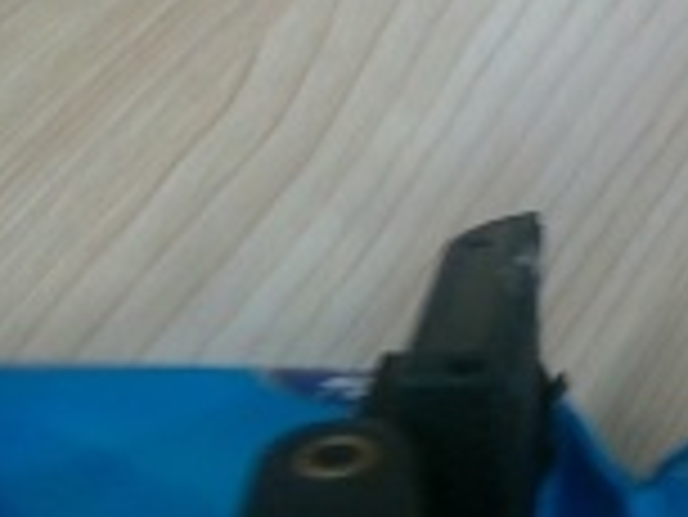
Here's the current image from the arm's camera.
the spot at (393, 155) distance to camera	6.5 in.
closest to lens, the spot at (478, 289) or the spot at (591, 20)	The spot at (478, 289).
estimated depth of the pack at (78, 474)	5.9 in.
